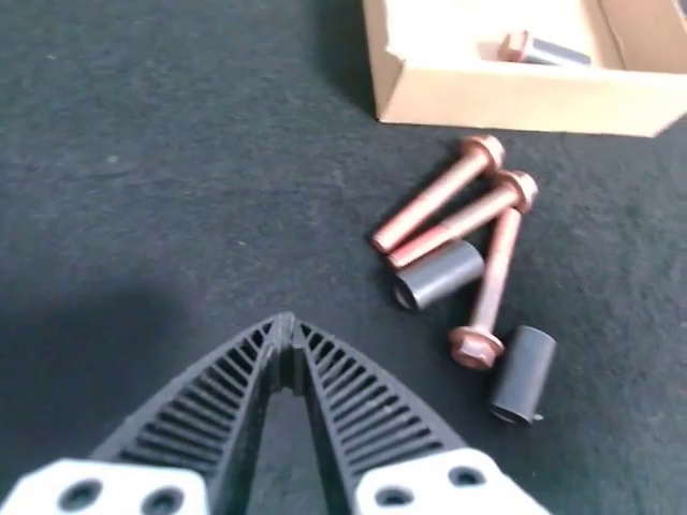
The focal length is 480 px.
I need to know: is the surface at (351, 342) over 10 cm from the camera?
yes
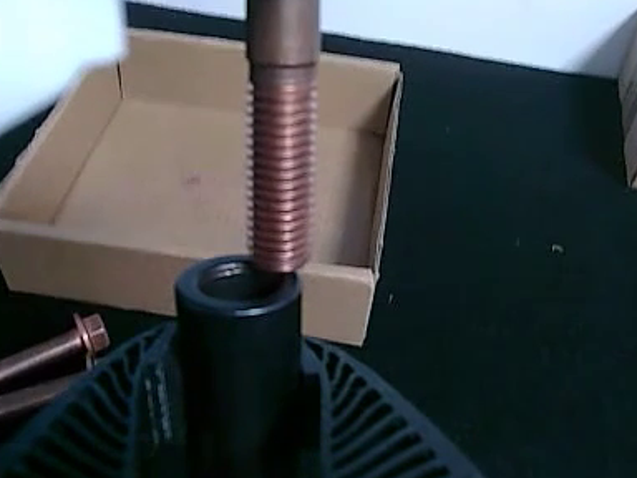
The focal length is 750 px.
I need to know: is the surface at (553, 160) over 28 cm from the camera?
yes
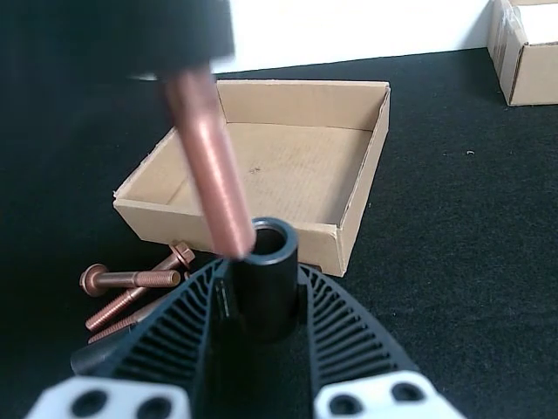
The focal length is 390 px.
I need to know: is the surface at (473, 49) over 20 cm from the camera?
yes
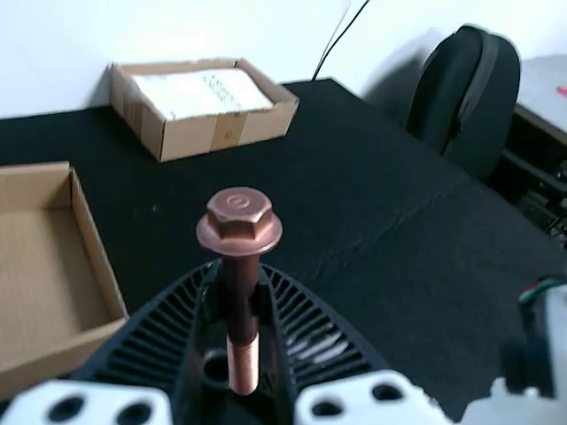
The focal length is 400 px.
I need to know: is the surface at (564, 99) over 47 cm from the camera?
yes
